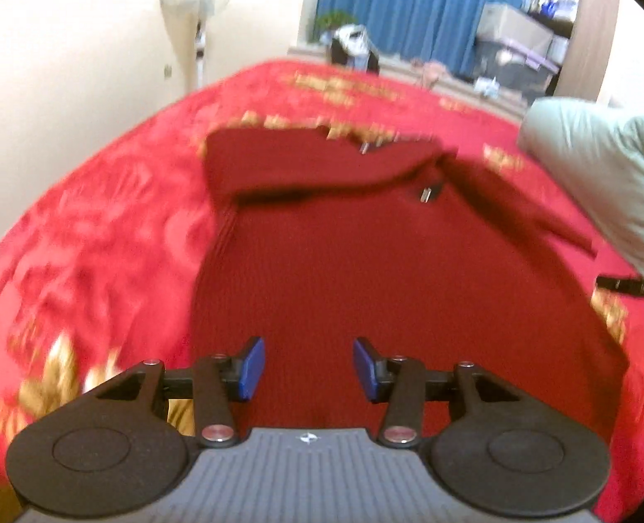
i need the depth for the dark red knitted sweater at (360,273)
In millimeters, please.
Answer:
303 millimeters
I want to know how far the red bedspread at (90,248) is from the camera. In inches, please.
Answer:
10.5 inches
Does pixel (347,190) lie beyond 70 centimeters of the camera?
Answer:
No
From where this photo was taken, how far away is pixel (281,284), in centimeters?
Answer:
27.3 centimeters
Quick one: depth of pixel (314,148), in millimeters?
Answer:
426 millimeters
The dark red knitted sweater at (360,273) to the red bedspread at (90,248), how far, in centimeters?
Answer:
29.2 centimeters
